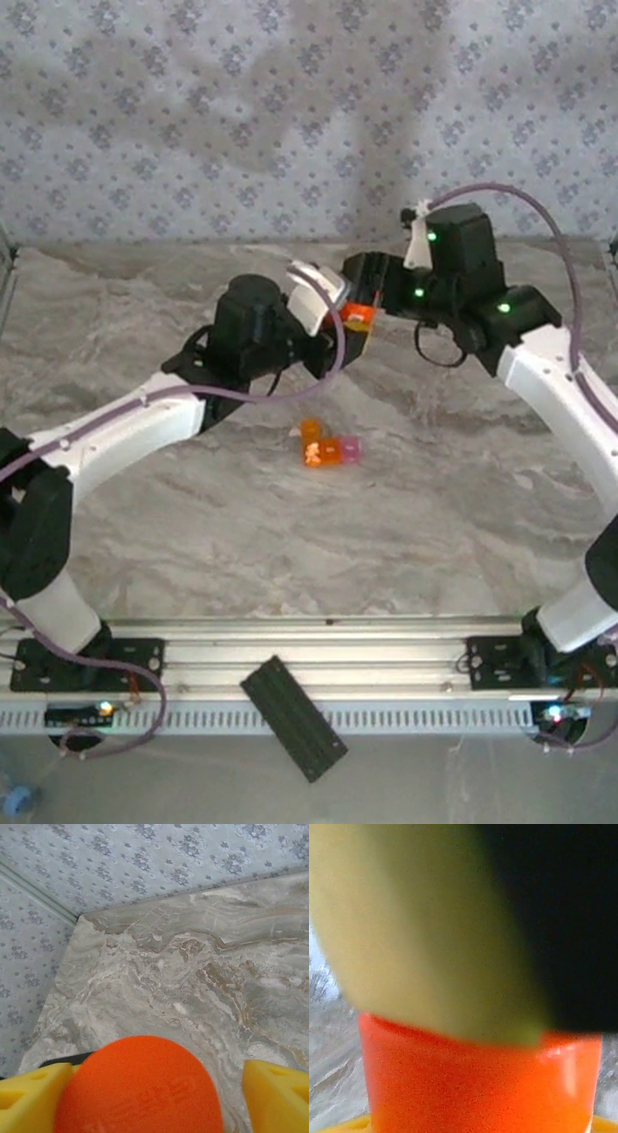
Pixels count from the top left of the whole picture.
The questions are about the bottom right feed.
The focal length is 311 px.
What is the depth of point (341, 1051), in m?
0.430
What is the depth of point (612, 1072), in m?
0.419
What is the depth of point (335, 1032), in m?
0.455
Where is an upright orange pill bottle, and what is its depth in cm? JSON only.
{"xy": [478, 1115], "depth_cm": 5.0}
